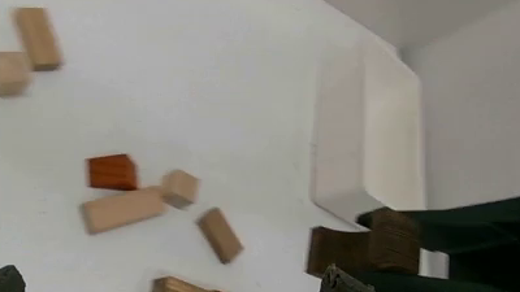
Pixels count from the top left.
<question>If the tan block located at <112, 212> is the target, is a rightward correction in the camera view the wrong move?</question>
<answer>Yes</answer>
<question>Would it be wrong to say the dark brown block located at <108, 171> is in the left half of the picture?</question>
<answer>No</answer>
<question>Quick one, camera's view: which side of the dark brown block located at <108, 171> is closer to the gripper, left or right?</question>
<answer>Right</answer>
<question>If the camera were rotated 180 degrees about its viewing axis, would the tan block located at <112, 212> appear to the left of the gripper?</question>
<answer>No</answer>
